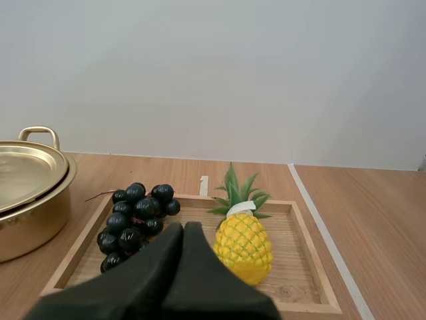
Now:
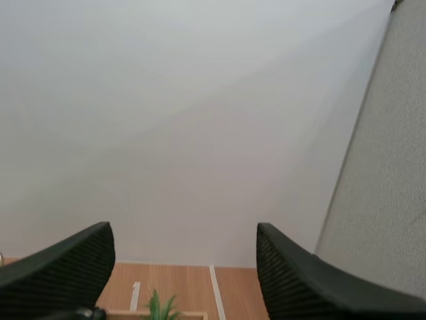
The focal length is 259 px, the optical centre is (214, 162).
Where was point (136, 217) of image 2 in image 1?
[197, 101]
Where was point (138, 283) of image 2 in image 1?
[206, 177]
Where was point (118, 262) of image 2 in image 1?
[180, 158]
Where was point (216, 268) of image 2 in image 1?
[296, 166]
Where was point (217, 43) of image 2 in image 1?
out of view
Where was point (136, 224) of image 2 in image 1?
[199, 110]
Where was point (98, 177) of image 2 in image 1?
[150, 48]
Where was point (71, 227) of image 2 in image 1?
[126, 115]
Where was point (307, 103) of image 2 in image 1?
out of view
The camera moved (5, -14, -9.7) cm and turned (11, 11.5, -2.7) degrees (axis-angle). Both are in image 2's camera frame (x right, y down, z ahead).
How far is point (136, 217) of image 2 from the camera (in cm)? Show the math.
Same point in image 1: (197, 101)
Lens distortion: small
With the camera's turn undone = (197, 101) rotated by (-11, -11.5, 2.7) degrees = (146, 149)
Shift in y = 149 − 217 = -68 px
Pixels from centre = 149 − 162 = -13 px
Depth = (focal length × move down − pixels from centre × move ahead) ÷ shift = (259 × (-14) − (-13) × (-9.7)) ÷ (-68) = (-3626 − 126.1) ÷ (-68) = -3752.1 ÷ (-68) = 55.2 cm
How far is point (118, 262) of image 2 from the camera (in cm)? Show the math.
Same point in image 1: (180, 158)
Lens distortion: small
With the camera's turn undone = (180, 158) rotated by (-11, -11.5, 2.7) degrees = (123, 206)
Shift in y = 206 − 262 = -56 px
Pixels from centre = 206 − 162 = 44 px
Depth = (focal length × move down − pixels from centre × move ahead) ÷ shift = (259 × (-14) − 44 × (-9.7)) ÷ (-56) = (-3626 − (-426.8)) ÷ (-56) = -3199.2 ÷ (-56) = 57.1 cm
